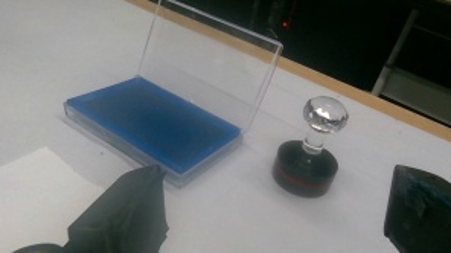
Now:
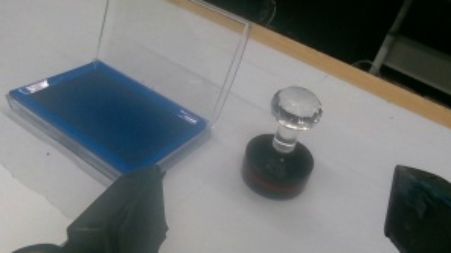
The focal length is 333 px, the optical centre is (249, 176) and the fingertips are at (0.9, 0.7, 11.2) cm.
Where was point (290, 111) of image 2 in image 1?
[321, 114]
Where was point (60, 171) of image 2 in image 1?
[113, 168]
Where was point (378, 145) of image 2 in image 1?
[390, 154]
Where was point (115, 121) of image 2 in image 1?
[159, 126]
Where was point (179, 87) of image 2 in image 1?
[213, 100]
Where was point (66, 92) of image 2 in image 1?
[114, 101]
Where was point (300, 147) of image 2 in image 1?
[325, 152]
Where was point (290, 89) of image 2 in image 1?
[319, 97]
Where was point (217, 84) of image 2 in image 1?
[248, 99]
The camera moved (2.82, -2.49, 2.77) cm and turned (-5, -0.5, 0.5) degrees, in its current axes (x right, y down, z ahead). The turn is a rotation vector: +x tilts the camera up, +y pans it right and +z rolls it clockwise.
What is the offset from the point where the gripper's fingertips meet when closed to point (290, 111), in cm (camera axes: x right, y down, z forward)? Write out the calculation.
In image 1: (321, 114)
Lens distortion: small
With the camera's turn undone = (321, 114) rotated by (5, 0.5, -0.5) degrees = (325, 83)
Shift in x = 325 - 290 = 35 px
Pixels from centre = 325 - 249 = 76 px
Depth = (focal length * move right - pixels from centre * move ahead) / shift = (333 * 2.82 - 76 * 2.77) / 35 = (939.06 - 210.52) / 35 = 728.54 / 35 = 20.8 cm
Right of the camera = (x - centre x) * depth / focal length = (290 - 249) * 20.8 / 333 = 2.6 cm
Down from the camera = (y - centre y) * depth / focal length = (111 - 176) * 20.8 / 333 = -4.1 cm
From the fingertips = (right, down, depth) - fingertips = (2.6, -4.1, 20.8) - (0.9, 0.7, 11.2) = (1.7, -4.8, 9.6) cm
If I closed now, would that point be between the fingertips? no
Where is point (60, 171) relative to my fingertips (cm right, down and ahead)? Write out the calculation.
In image 1: (113, 168)
Lens distortion: small
With the camera's turn undone = (113, 168) rotated by (5, 0.5, -0.5) degrees = (115, 140)
Shift in x = 115 - 60 = 55 px
Pixels from centre = 115 - 249 = -134 px
Depth = (focal length * move right - pixels from centre * move ahead) / shift = (333 * 2.82 - (-134) * 2.77) / 55 = (939.06 - (-371.18)) / 55 = 1310.24 / 55 = 23.8 cm
Right of the camera = (x - centre x) * depth / focal length = (60 - 249) * 23.8 / 333 = -13.5 cm
Down from the camera = (y - centre y) * depth / focal length = (171 - 176) * 23.8 / 333 = -0.4 cm
From the fingertips = (right, down, depth) - fingertips = (-13.5, -0.4, 23.8) - (0.9, 0.7, 11.2) = (-14.4, -1.1, 12.6) cm
If I closed now, would that point be between the fingertips? no
